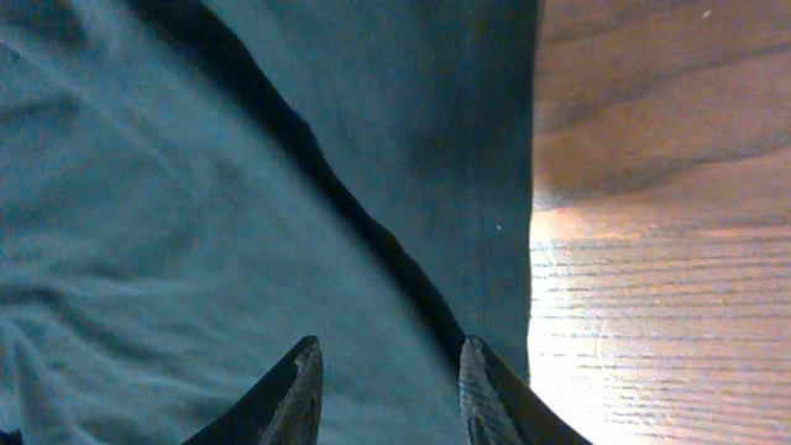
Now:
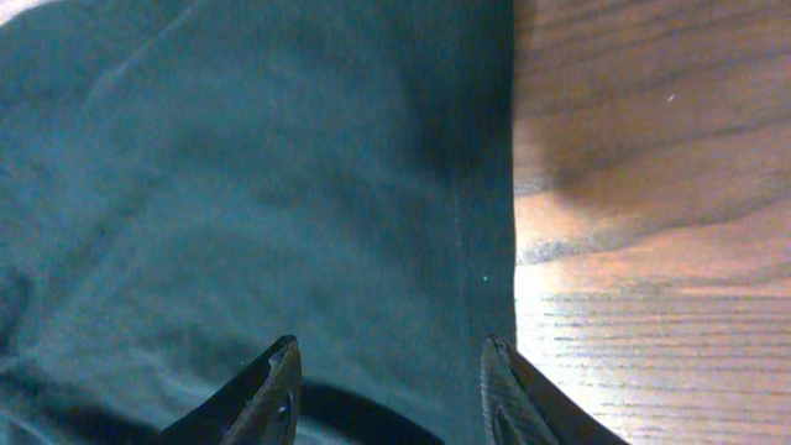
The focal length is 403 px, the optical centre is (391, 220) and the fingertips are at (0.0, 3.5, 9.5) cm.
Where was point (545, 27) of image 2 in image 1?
out of view
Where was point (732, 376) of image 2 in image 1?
[759, 324]
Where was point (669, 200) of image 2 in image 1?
[697, 134]
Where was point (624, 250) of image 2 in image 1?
[647, 191]
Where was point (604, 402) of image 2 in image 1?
[620, 354]
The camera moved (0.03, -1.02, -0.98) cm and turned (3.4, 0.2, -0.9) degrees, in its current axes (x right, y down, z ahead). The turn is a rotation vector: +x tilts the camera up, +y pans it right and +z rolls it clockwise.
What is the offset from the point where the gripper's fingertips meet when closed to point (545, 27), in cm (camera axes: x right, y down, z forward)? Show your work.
Same point in image 1: out of view, so can't triangulate
Estimated depth ~ 12.3 cm
Right of the camera = (x - centre x) * depth / focal length = (545 - 391) * 12.3 / 403 = 4.7 cm
Down from the camera = (y - centre y) * depth / focal length = (27 - 220) * 12.3 / 403 = -5.9 cm
Offset = (right, down, depth) - fingertips = (4.7, -5.9, 12.3) - (0.0, 3.5, 9.5) = (4.7, -9.4, 2.8) cm
Would the fingertips close on that exact spot? no
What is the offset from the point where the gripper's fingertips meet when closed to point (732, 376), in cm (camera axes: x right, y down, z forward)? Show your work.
Same point in image 1: (759, 324)
Lens distortion: small
With the camera's turn undone = (759, 324) rotated by (-3.4, -0.2, 0.9) degrees = (761, 355)
Disparity in x = 761 - 732 = 29 px
Pixels from centre = 761 - 391 = 370 px
Depth = (focal length * move right - pixels from centre * move ahead) / disparity = (403 * 0.03 - 370 * (-0.98)) / 29 = (12.09 - (-362.6)) / 29 = 374.69 / 29 = 12.9 cm
Right of the camera ~ 11.1 cm
Down from the camera ~ 5.1 cm
Offset = (right, down, depth) - fingertips = (11.1, 5.1, 12.9) - (0.0, 3.5, 9.5) = (11.1, 1.6, 3.4) cm
Would the fingertips close on that exact spot? no
